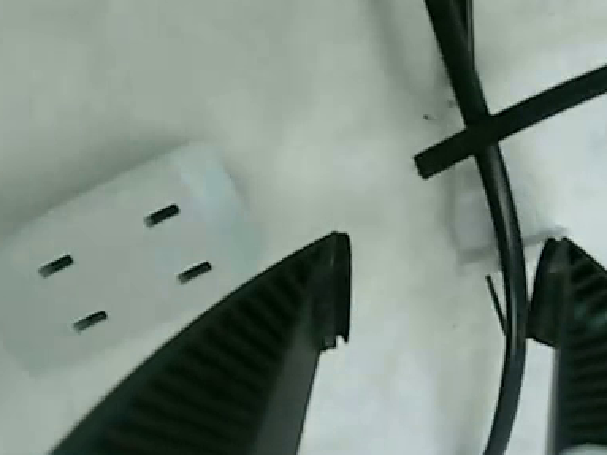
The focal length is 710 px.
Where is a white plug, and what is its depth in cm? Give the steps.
Position in the image: (149, 249)
Edges: (76, 198), (142, 331)
Size in the image = sqrt((142 - 76)^2 + (331 - 198)^2) = 148 px
Physical size: about 3.1 cm
Depth = focal length * physical size / size in the image = 710 * 3.1 / 148 = 14.9 cm
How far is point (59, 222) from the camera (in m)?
0.142
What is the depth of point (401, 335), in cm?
15.9
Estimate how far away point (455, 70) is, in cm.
13.9
